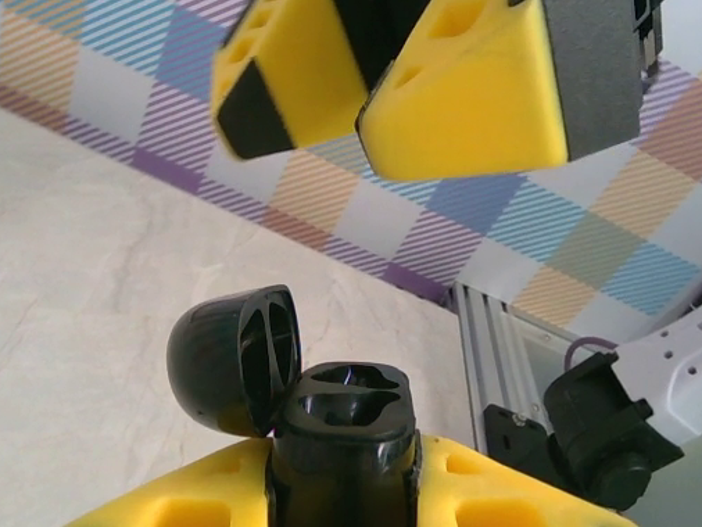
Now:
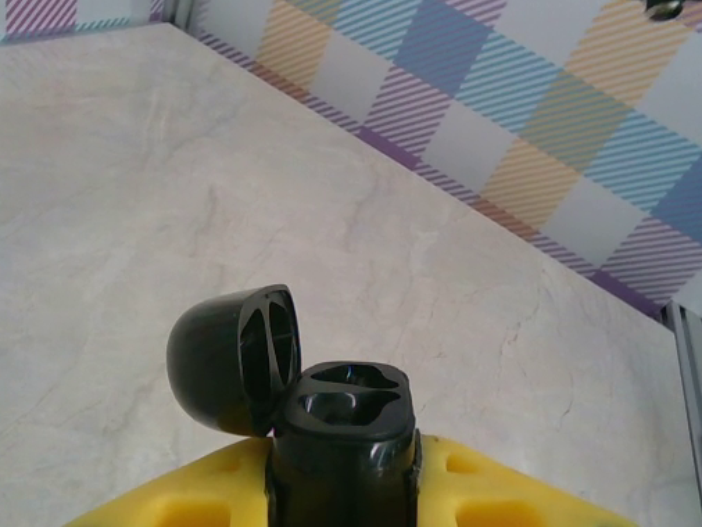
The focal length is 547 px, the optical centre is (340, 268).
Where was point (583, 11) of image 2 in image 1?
hidden
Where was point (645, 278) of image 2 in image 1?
[431, 264]
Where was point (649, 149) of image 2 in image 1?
hidden
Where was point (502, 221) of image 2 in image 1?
[296, 228]
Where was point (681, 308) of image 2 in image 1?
[465, 287]
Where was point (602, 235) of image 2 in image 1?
[389, 230]
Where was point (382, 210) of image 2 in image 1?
[157, 250]
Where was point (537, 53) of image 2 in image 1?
hidden
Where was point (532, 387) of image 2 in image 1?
hidden
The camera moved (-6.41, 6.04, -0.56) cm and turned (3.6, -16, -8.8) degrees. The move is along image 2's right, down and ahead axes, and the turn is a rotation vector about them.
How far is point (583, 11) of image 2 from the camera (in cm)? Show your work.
Match in image 1: hidden, so can't triangulate
Depth by eye ≈ 56.8 cm
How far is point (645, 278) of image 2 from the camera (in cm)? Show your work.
Match in image 1: (431, 264)
Lens distortion: small
With the camera's turn undone = (431, 264) rotated by (-3.6, 16, 8.8) degrees = (597, 328)
Disparity in y = 328 - 278 = 50 px
Pixels from centre = 328 - 268 = 60 px
Depth = (focal length * move down - pixels from centre * move ahead) / disparity = (547 * 6.04 - 60 * (-0.56)) / 50 = (3303.88 - (-33.6)) / 50 = 3337.48 / 50 = 66.7 cm
